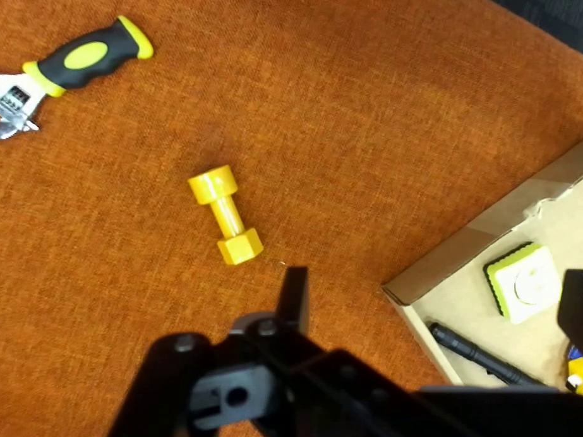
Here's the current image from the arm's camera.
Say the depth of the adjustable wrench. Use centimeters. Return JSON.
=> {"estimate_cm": 29.8}
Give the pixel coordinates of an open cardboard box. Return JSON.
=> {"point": [515, 215]}
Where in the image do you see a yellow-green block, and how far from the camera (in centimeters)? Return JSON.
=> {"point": [524, 283], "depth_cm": 37.7}
